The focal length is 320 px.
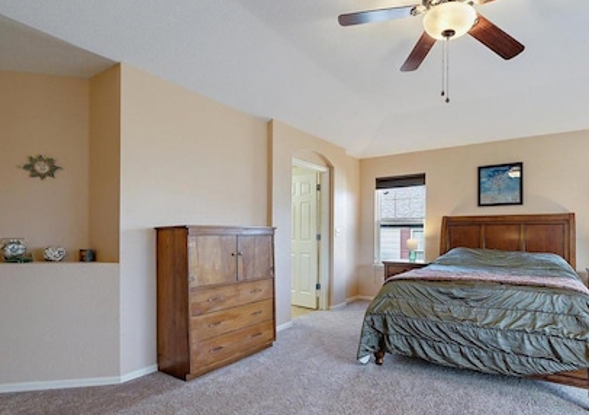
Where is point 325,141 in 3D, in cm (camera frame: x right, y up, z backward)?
(55, 95, -502)

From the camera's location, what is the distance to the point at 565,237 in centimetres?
351

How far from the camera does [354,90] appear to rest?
4.01m

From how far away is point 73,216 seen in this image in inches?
133

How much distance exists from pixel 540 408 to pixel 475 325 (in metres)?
0.66

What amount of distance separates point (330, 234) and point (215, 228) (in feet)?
7.82

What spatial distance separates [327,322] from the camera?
4.21 m

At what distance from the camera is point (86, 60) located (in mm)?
3219

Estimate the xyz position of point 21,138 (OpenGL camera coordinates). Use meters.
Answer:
(-2.26, 0.54, -3.45)

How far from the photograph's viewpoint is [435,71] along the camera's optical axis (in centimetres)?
337

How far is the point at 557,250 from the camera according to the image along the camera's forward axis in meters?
3.54

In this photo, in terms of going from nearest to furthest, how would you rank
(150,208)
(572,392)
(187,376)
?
(572,392), (187,376), (150,208)

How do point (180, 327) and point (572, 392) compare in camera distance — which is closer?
point (572, 392)

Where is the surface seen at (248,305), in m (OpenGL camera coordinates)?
(-0.40, -1.00, -3.27)

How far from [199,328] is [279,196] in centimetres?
196

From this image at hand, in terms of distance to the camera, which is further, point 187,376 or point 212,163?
point 212,163

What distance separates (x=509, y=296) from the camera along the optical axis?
2.13m

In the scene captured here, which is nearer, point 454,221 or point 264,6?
point 264,6

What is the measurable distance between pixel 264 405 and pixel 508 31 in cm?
352

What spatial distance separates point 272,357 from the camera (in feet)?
10.2

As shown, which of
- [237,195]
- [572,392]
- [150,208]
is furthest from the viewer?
[237,195]

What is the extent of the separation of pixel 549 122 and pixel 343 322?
3758mm

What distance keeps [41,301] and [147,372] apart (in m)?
0.97
